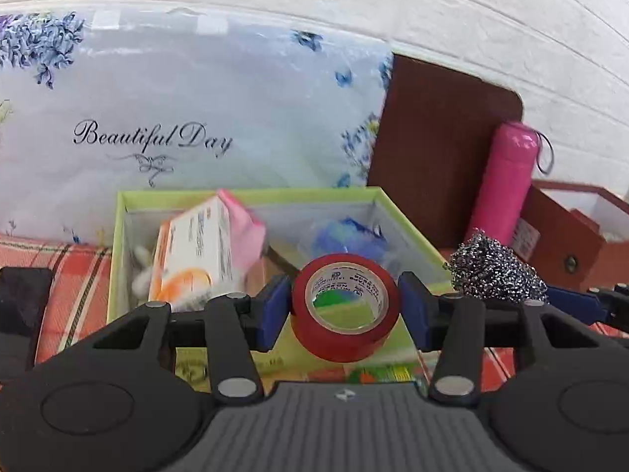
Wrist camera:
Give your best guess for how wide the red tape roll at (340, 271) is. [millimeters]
Something like 39 mm.

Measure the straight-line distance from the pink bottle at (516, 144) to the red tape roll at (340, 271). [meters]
The distance is about 0.354 m.

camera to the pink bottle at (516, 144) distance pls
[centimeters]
41.3 cm.

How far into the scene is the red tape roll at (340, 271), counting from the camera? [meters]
I'd estimate 0.144 m.

